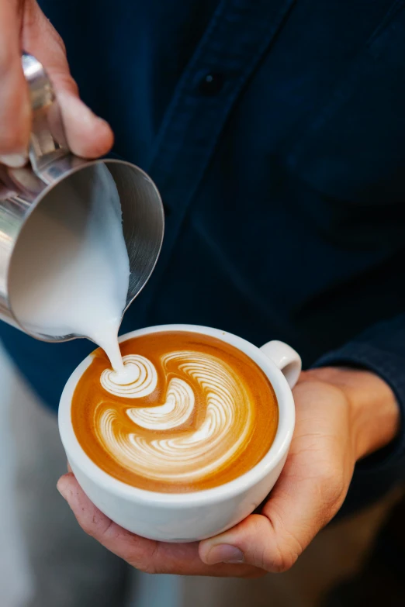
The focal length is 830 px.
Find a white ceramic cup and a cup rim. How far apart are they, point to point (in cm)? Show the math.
White ceramic cup: at (194, 504), depth: about 35.0 cm
Cup rim: at (202, 494), depth: about 35.3 cm
Difference across the image: about 0.5 cm
Depth difference = 35.3 - 35.0 = 0.3 cm
Total distance = sqrt(difference across the image^2 + depth difference^2) = sqrt(0.5^2 + 0.3^2) = 0.6 cm
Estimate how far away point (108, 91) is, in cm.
48.0
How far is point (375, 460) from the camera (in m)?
0.499
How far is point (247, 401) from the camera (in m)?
0.405
